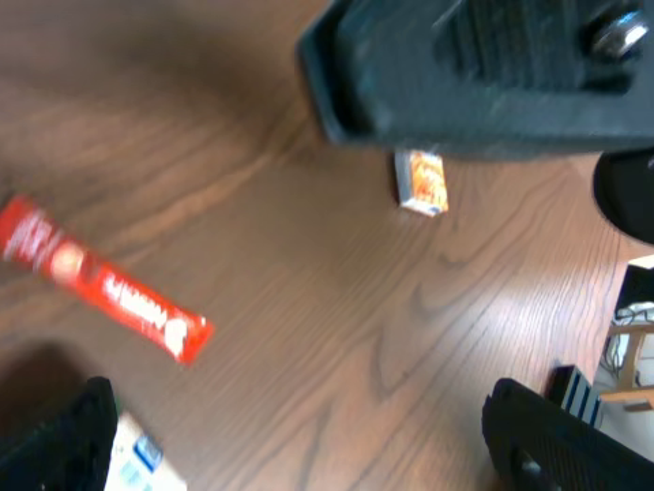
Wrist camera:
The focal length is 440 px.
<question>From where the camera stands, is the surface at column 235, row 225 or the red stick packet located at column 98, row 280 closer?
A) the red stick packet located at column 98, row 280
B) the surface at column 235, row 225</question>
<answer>A</answer>
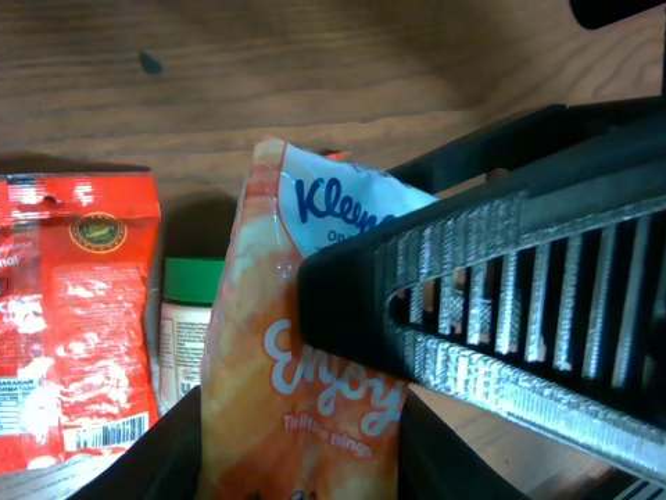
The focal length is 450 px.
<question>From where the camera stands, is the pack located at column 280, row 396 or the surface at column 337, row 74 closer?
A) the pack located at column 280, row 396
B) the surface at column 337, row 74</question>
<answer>A</answer>
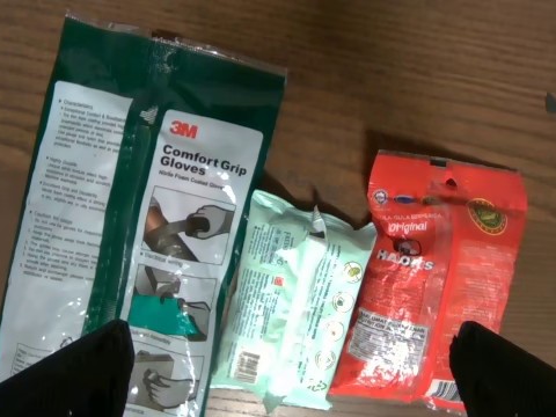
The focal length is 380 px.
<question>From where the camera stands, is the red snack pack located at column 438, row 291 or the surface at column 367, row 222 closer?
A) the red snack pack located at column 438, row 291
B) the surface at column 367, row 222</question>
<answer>A</answer>
